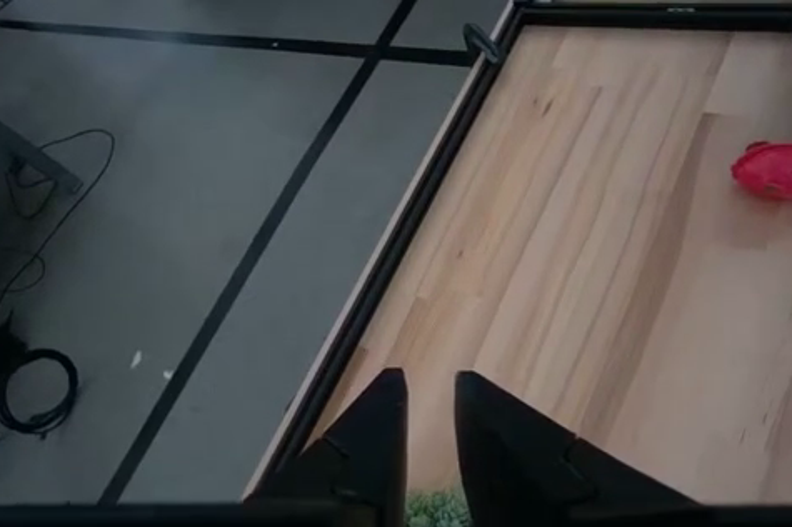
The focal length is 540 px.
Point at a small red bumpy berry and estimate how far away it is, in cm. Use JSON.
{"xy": [782, 172], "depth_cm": 48.4}
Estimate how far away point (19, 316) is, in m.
2.245
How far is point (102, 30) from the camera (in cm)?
320.1
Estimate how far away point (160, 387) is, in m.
1.803
